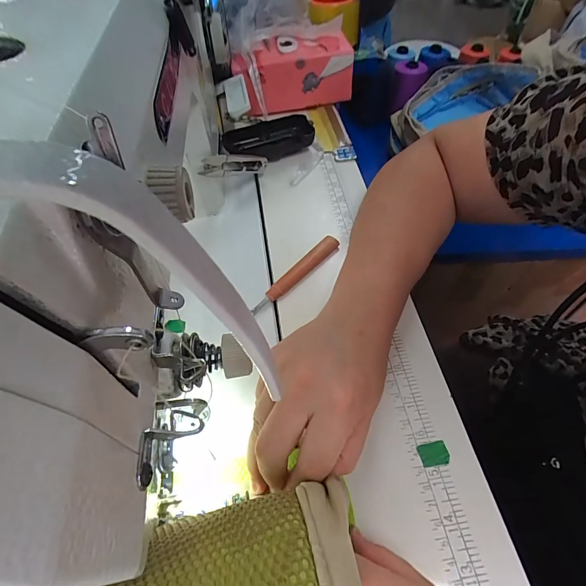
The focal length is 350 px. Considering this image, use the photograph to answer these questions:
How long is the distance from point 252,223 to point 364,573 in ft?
1.079

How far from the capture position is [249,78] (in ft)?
1.475

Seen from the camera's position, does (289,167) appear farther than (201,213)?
Yes

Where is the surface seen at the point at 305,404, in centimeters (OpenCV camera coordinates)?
(0.7, 6.0, 19.0)

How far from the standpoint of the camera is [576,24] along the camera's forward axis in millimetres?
1344

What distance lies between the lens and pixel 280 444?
0.628 feet

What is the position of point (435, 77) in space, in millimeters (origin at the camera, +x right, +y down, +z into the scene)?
(264, -398, 646)

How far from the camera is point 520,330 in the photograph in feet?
1.431

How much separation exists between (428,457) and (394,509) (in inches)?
1.64

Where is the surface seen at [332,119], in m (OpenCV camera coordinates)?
(0.060, -0.266, 0.540)

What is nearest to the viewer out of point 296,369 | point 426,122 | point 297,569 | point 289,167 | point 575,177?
point 297,569

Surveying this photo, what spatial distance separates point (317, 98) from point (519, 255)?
406 mm

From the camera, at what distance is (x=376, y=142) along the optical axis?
85.9 cm

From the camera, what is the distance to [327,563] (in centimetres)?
13.3

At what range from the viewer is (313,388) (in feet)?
0.618

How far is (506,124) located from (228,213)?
268 millimetres

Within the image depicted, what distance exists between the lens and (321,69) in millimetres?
469

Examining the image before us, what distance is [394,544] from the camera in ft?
0.700

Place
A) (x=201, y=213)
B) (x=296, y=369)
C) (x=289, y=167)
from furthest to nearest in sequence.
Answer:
1. (x=289, y=167)
2. (x=201, y=213)
3. (x=296, y=369)

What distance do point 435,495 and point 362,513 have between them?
0.163ft

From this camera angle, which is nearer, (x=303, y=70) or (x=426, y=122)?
(x=303, y=70)

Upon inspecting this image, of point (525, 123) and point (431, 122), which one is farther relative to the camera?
point (431, 122)
